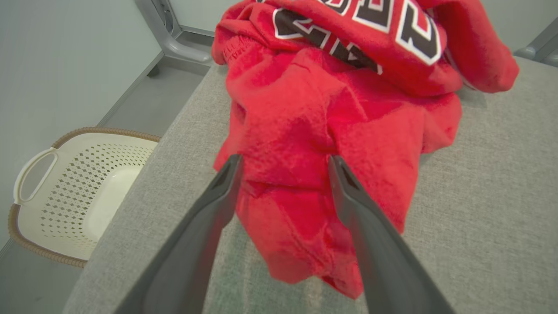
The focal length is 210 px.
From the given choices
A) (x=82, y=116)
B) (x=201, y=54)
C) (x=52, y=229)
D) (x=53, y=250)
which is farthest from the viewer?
(x=201, y=54)

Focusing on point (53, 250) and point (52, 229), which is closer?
point (53, 250)

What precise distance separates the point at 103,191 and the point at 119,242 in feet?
1.603

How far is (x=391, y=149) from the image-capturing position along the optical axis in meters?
0.105

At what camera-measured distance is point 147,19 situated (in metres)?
0.567

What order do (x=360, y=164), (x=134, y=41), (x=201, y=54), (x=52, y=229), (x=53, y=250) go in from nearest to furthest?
(x=360, y=164) < (x=53, y=250) < (x=52, y=229) < (x=134, y=41) < (x=201, y=54)

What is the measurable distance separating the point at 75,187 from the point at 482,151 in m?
0.700

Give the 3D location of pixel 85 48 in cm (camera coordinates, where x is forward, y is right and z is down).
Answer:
(44.7, -42.4, -22.1)

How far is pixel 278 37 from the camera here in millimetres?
151

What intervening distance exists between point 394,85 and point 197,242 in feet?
0.443

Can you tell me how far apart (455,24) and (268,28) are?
122mm

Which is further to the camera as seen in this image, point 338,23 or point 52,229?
point 52,229

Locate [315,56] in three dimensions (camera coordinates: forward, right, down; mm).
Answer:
(132, 23, -58)

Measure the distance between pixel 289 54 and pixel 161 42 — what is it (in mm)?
665

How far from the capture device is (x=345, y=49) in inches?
5.09

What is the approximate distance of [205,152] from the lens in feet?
0.577

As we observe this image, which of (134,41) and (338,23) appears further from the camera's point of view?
(134,41)

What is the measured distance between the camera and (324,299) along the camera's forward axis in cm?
12.0

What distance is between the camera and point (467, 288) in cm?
11.8

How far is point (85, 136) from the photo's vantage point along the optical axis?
44.6 centimetres

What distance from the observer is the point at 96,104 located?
0.509m

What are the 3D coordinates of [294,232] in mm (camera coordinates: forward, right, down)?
(105, 8, 41)

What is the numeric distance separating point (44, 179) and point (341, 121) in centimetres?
59.9
